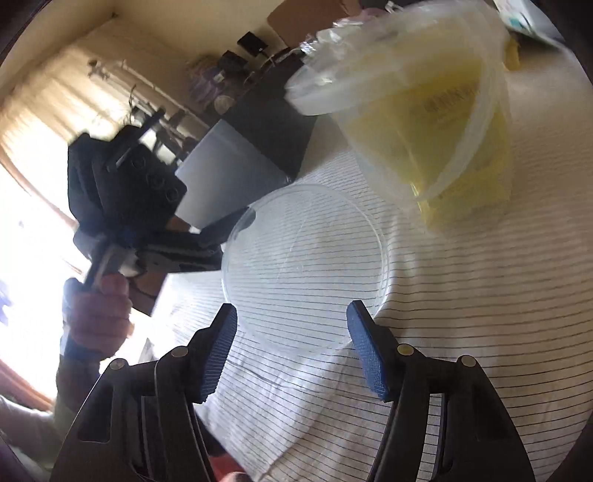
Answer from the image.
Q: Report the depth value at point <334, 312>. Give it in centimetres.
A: I'd say 13.2 centimetres.
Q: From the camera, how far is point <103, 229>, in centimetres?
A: It's roughly 14.0 centimetres from the lens.
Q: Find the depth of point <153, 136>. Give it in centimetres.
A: 128.0 centimetres or so.
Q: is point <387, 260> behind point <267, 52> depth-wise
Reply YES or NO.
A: NO
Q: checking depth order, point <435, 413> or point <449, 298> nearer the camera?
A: Point <435, 413>, by the look of it.
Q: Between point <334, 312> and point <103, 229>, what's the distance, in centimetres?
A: That's roughly 18.8 centimetres.
